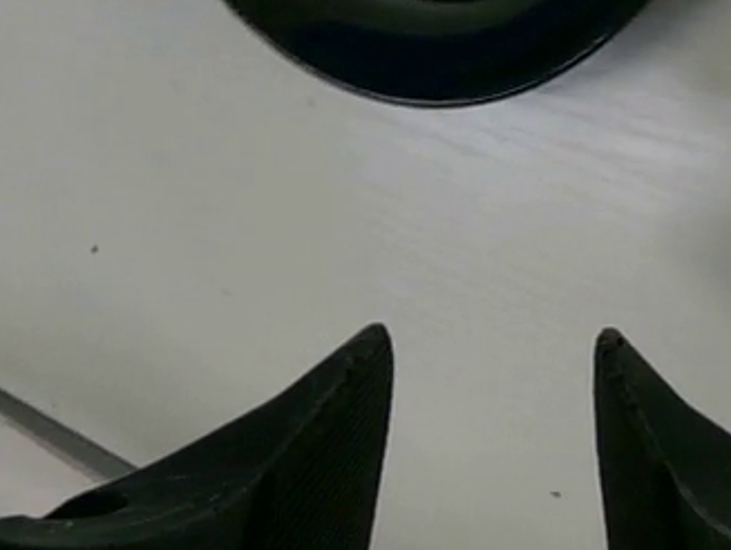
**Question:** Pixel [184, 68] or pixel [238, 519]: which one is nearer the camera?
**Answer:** pixel [238, 519]

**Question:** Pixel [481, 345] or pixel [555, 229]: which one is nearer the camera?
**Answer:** pixel [555, 229]

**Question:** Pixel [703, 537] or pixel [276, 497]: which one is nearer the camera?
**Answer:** pixel [703, 537]

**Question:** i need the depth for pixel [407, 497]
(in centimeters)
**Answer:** 29.6

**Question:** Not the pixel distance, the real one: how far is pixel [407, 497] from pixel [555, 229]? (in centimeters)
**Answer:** 12.5

